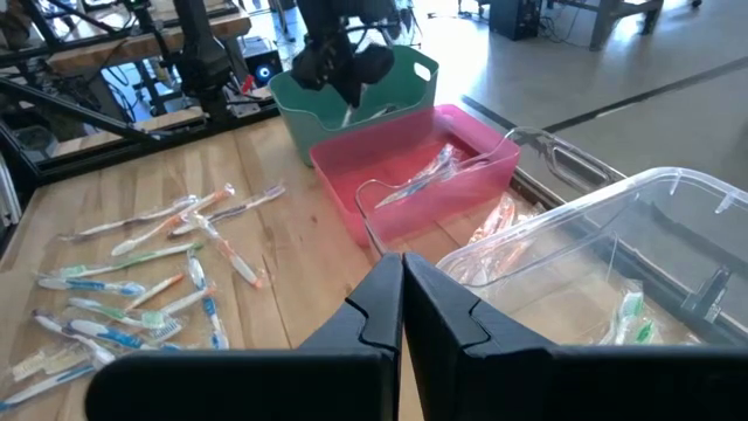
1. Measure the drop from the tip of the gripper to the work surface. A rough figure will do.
27 centimeters
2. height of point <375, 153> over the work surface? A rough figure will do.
2 centimeters
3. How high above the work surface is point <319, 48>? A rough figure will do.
18 centimeters
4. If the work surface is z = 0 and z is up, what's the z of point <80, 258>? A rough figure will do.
0 centimeters
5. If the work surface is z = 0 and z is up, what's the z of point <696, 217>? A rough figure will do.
12 centimeters
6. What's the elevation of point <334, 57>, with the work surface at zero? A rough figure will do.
17 centimeters
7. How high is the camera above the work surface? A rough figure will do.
36 centimeters
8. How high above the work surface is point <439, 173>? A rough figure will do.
2 centimeters
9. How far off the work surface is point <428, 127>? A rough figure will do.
3 centimeters
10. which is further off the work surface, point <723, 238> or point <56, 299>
point <723, 238>
